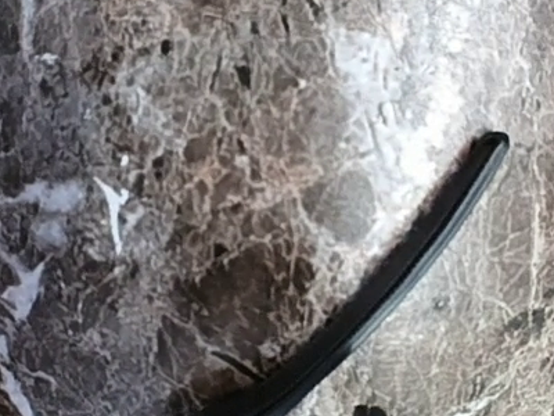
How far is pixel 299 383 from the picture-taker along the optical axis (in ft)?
0.390

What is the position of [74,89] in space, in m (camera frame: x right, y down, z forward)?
(-0.044, -0.025, 0.094)

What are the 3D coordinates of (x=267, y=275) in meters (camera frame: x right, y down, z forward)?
(-0.002, 0.015, 0.109)

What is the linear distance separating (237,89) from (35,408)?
0.109m

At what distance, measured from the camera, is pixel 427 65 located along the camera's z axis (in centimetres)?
9.6

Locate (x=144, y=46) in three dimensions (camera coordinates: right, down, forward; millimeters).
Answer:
(-27, -33, 92)

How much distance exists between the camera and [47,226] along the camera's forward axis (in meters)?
0.103

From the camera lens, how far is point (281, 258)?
10.8 centimetres

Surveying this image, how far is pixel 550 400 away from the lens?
0.128 m

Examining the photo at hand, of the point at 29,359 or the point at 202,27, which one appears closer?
the point at 202,27

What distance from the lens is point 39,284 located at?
0.108m

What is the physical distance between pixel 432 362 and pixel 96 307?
0.089 metres

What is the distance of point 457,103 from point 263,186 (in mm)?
47

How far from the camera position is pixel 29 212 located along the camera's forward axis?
10.2 centimetres

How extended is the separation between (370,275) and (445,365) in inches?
1.49

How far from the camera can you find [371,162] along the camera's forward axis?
10.2 cm

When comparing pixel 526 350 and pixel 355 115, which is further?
pixel 526 350

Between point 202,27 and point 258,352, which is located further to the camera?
point 258,352

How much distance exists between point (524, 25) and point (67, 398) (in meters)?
0.153

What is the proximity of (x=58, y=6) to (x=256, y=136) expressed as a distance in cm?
5.2

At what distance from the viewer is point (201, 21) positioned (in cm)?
9.1
